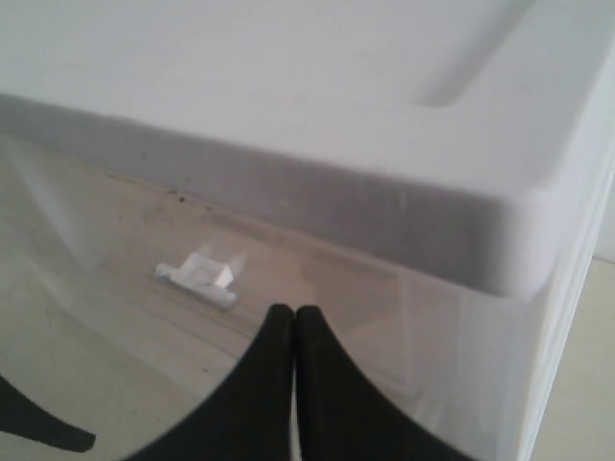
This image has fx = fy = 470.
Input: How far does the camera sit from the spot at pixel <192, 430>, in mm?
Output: Approximately 65 millimetres.
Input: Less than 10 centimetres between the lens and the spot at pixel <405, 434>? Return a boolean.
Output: True
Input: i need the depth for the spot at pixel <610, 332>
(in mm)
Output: 276 millimetres.
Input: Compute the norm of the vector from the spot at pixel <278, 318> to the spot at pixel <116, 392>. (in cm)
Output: ~20.0 centimetres
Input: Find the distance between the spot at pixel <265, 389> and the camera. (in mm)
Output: I'd estimate 78 millimetres.
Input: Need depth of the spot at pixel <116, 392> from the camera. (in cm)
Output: Somewhere near 26.2 centimetres.
